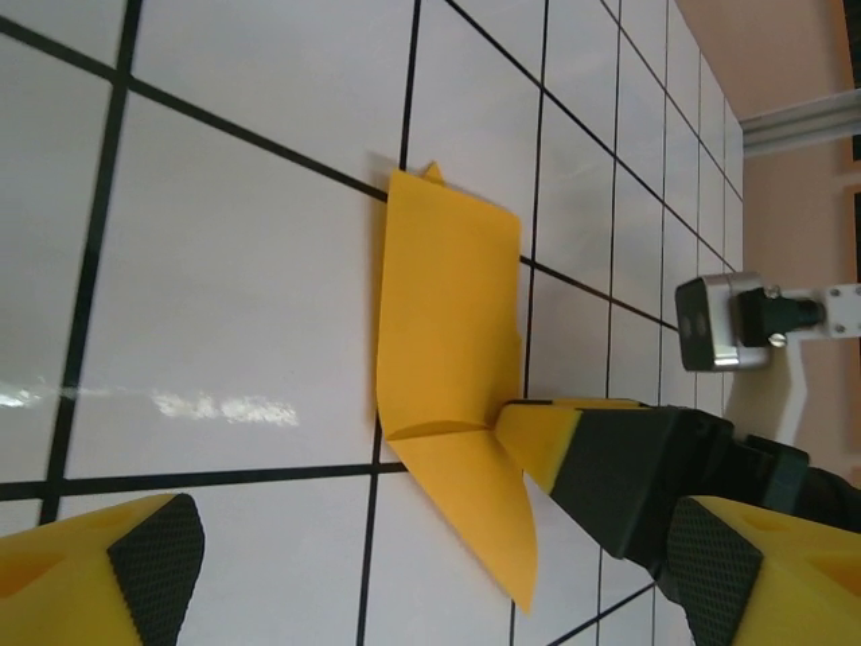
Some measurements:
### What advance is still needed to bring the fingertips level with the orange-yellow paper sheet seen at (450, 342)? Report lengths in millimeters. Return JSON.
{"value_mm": 127}

